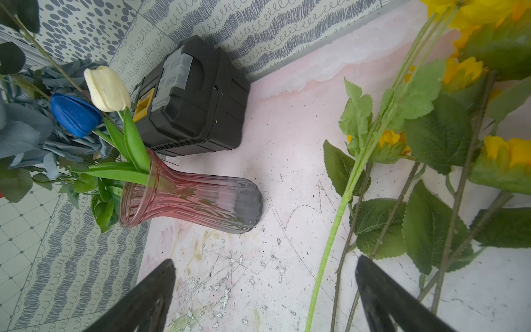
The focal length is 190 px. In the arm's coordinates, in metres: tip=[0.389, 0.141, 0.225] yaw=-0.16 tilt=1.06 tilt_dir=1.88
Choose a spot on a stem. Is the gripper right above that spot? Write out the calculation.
Stem: pixel (436, 299)
Going straight down, the gripper lands at: (363, 261)
Gap right in the picture ≈ 0.063 m
Gap up in the picture ≈ -0.028 m
Picture right, in the arm's axes = (cos(yaw), sin(yaw)) = (cos(-0.16), sin(-0.16)) = (0.987, -0.159)
Picture up, in the arm's axes = (-sin(yaw), cos(yaw)) = (0.159, 0.987)
Move = gap right × picture right + gap up × picture up = 0.063 × (0.987, -0.159) + (-0.028) × (0.159, 0.987) = (0.058, -0.038) m
Target = tip + move = (0.389, 0.141) + (0.058, -0.038) = (0.447, 0.103) m
Length of the move = √(0.058² + (-0.038)²) = 0.069 m
Lined up (within 0.02 m)? 0.069 ≥ 0.02, so no
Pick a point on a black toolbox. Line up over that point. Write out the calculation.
Black toolbox: pixel (189, 120)
Going straight down, the gripper lands at: (363, 261)
Gap right in the picture ≈ -0.235 m
Gap up in the picture ≈ 0.227 m
Picture right, in the arm's axes = (cos(yaw), sin(yaw)) = (cos(-0.16), sin(-0.16)) = (0.987, -0.159)
Picture up, in the arm's axes = (-sin(yaw), cos(yaw)) = (0.159, 0.987)
Move = gap right × picture right + gap up × picture up = -0.235 × (0.987, -0.159) + 0.227 × (0.159, 0.987) = (-0.196, 0.261) m
Target = tip + move = (0.389, 0.141) + (-0.196, 0.261) = (0.193, 0.402) m
Length of the move = √((-0.196)² + 0.261²) = 0.326 m
Lined up to begin with (within 0.02 m)? 0.326 ≥ 0.02, so no
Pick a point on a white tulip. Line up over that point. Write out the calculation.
White tulip: pixel (109, 95)
Going straight down, the gripper lands at: (363, 261)
Gap right in the picture ≈ -0.155 m
Gap up in the picture ≈ 0.147 m
Picture right, in the arm's axes = (cos(yaw), sin(yaw)) = (cos(-0.16), sin(-0.16)) = (0.987, -0.159)
Picture up, in the arm's axes = (-sin(yaw), cos(yaw)) = (0.159, 0.987)
Move = gap right × picture right + gap up × picture up = -0.155 × (0.987, -0.159) + 0.147 × (0.159, 0.987) = (-0.130, 0.170) m
Target = tip + move = (0.389, 0.141) + (-0.130, 0.170) = (0.259, 0.311) m
Length of the move = √((-0.130)² + 0.170²) = 0.214 m
Lined up to begin with (within 0.02 m)? 0.214 ≥ 0.02, so no
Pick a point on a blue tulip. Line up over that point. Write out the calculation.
Blue tulip: pixel (78, 115)
Going straight down, the gripper lands at: (363, 261)
Gap right in the picture ≈ -0.188 m
Gap up in the picture ≈ 0.129 m
Picture right, in the arm's axes = (cos(yaw), sin(yaw)) = (cos(-0.16), sin(-0.16)) = (0.987, -0.159)
Picture up, in the arm's axes = (-sin(yaw), cos(yaw)) = (0.159, 0.987)
Move = gap right × picture right + gap up × picture up = -0.188 × (0.987, -0.159) + 0.129 × (0.159, 0.987) = (-0.165, 0.157) m
Target = tip + move = (0.389, 0.141) + (-0.165, 0.157) = (0.224, 0.298) m
Length of the move = √((-0.165)² + 0.157²) = 0.228 m
Lined up to begin with (within 0.02 m)? 0.228 ≥ 0.02, so no
